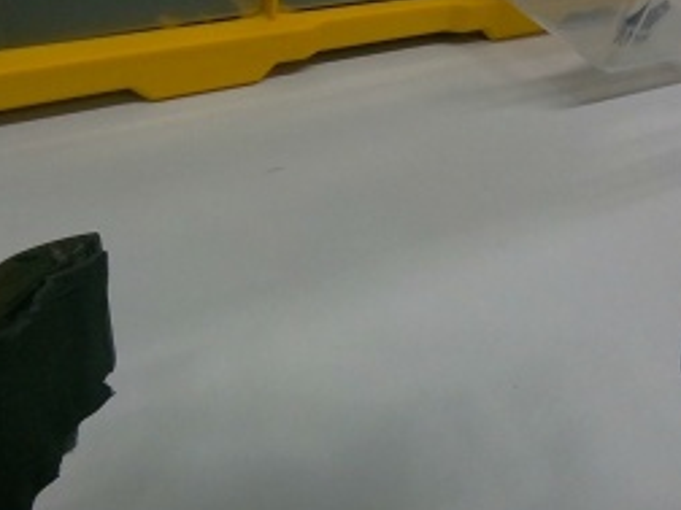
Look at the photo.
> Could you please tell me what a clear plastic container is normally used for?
It is normally used to store things while keeping them visible.
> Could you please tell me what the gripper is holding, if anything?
Nothing that can be seen.
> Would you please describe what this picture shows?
A pale, mostly empty surface has a yellow-framed object along the top left, part of a clear plastic item at the top right, and a dark, ragged-edged object at the left edge.
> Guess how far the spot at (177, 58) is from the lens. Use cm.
23.8
